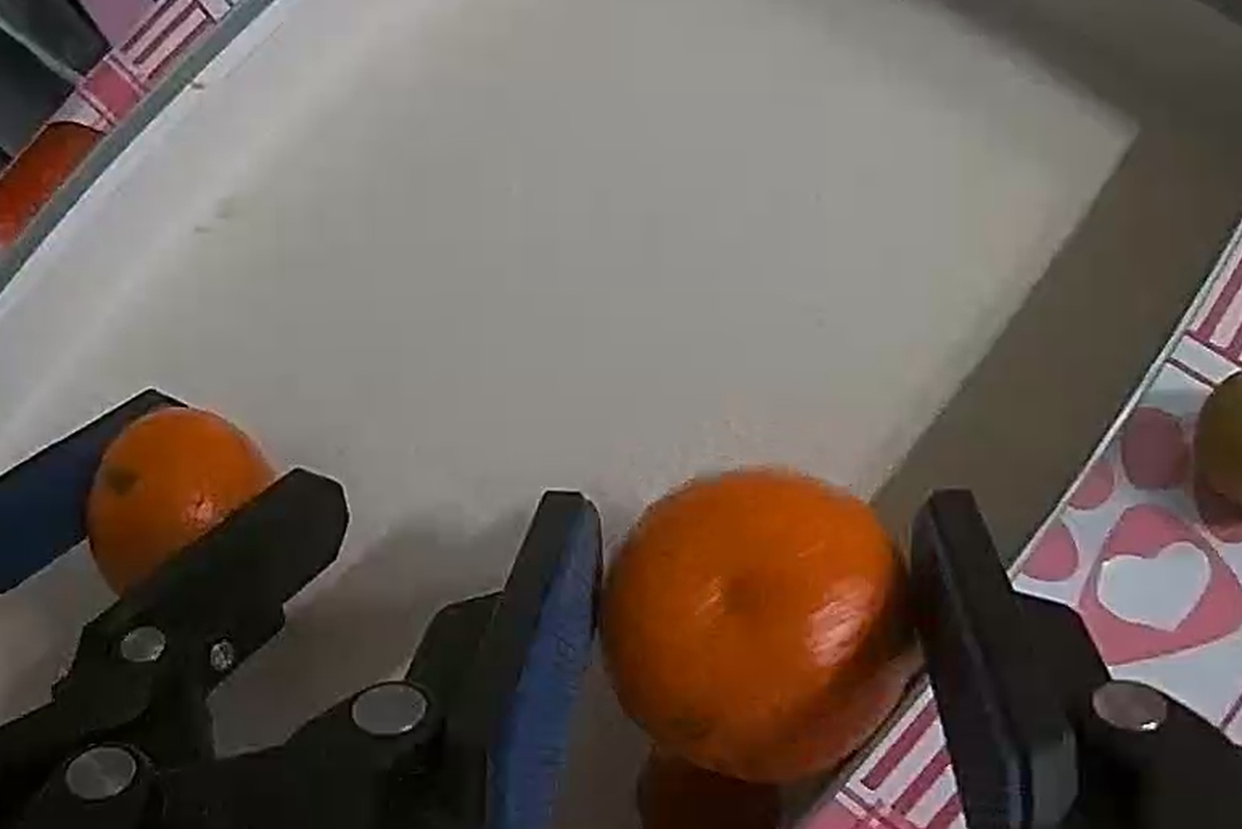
The true width of the fruit @ x=758, y=630 is 1.3 in.
For the fruit @ x=758, y=630 versus the tray @ x=695, y=121, the deeper object is the tray.
